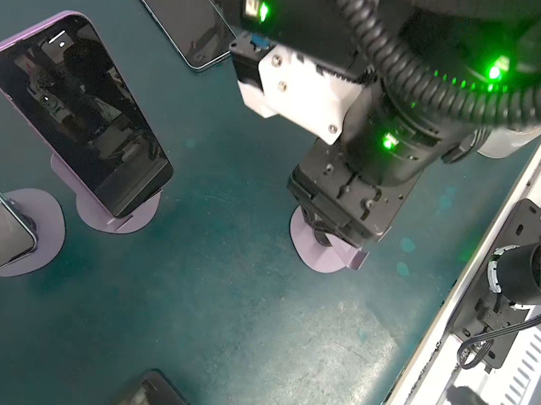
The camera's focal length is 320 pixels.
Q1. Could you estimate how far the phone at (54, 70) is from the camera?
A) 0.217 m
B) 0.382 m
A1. A

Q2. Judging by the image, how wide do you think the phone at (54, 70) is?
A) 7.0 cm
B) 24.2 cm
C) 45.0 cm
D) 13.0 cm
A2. A

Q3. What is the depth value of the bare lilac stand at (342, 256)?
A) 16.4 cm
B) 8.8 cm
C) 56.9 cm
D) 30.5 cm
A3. D

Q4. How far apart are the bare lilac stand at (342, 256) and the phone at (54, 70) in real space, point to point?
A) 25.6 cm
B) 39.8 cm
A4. A

